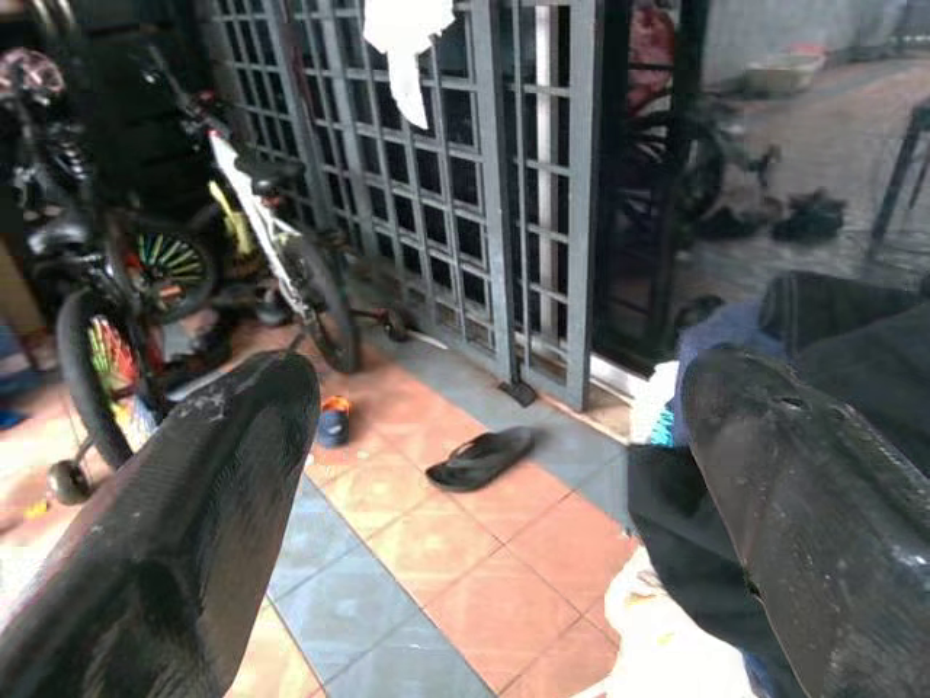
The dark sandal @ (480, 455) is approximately 94 mm in width.
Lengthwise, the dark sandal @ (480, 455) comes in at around 234 mm.
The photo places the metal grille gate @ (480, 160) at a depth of 1197 mm.
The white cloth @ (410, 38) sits 1159 mm from the camera.
